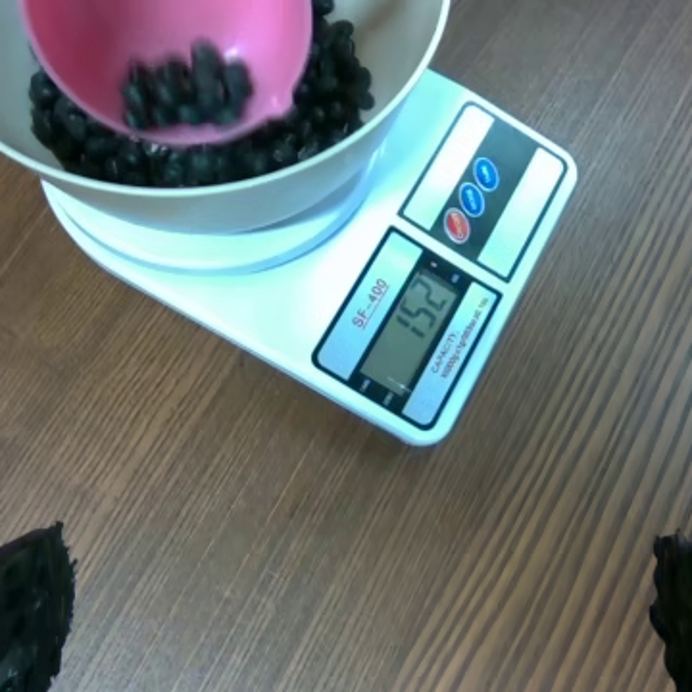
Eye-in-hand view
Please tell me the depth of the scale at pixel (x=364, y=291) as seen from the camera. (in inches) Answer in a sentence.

The scale is at a depth of 10 in.

